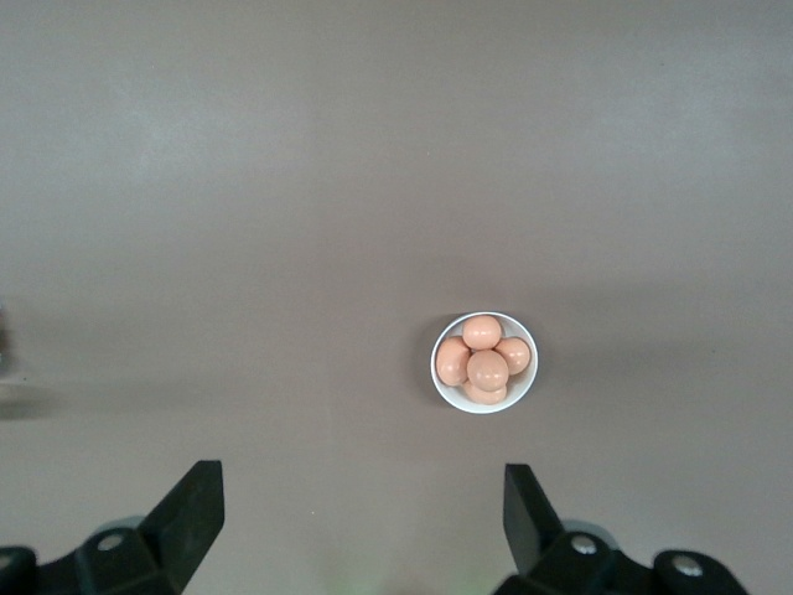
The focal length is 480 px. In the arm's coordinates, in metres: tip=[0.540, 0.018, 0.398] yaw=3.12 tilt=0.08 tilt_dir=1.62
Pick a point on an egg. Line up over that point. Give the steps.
Egg: pixel (452, 356)
Where the gripper would land: (384, 284)
Error right in the image ≈ 0.075 m
Error up in the image ≈ -0.074 m
Image right, in the arm's axes = (cos(yaw), sin(yaw)) = (cos(3.12), sin(3.12)) = (-1.000, 0.022)
Image up, in the arm's axes = (-sin(yaw), cos(yaw)) = (-0.022, -1.000)
Move = error right × image right + error up × image up = 0.075 × (-1.000, 0.022) + (-0.074) × (-0.022, -1.000) = (-0.073, 0.076) m
Goal = tip + move = (0.540, 0.018) + (-0.073, 0.076) = (0.467, 0.094) m
Distance to move = √((-0.073)² + 0.076²) = 0.105 m
Lined up to begin with (within 0.02 m)? 0.105 ≥ 0.02, so no
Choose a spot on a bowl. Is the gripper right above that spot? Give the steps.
Bowl: pixel (518, 384)
Where the gripper would land: (384, 284)
Error right in the image ≈ 0.149 m
Error up in the image ≈ -0.110 m
Image right, in the arm's axes = (cos(yaw), sin(yaw)) = (cos(3.12), sin(3.12)) = (-1.000, 0.022)
Image up, in the arm's axes = (-sin(yaw), cos(yaw)) = (-0.022, -1.000)
Move = error right × image right + error up × image up = 0.149 × (-1.000, 0.022) + (-0.110) × (-0.022, -1.000) = (-0.147, 0.113) m
Goal = tip + move = (0.540, 0.018) + (-0.147, 0.113) = (0.393, 0.131) m
Distance to move = √((-0.147)² + 0.113²) = 0.185 m
Lined up (within 0.02 m)? 0.185 ≥ 0.02, so no
